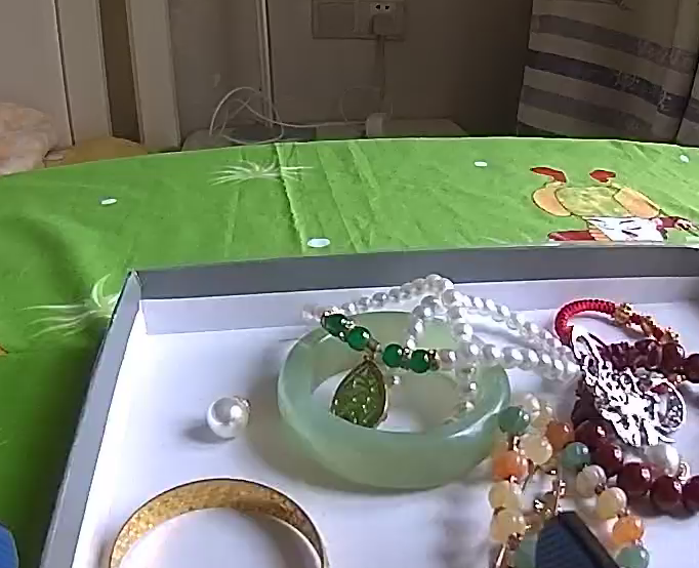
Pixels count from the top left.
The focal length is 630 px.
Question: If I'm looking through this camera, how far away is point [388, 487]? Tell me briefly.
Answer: Around 0.186 metres.

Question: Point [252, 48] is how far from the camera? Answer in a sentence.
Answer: That's 1.075 metres.

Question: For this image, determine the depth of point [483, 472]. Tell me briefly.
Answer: 0.192 metres.

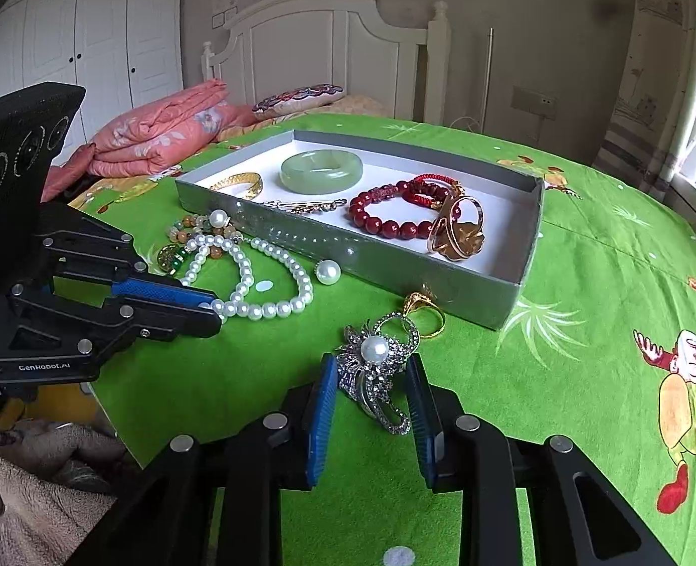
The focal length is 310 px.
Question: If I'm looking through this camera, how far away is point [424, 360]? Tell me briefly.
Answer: Around 0.128 metres.

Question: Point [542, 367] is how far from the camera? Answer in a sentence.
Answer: That's 0.118 metres.

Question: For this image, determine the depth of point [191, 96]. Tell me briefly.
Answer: 0.950 metres.

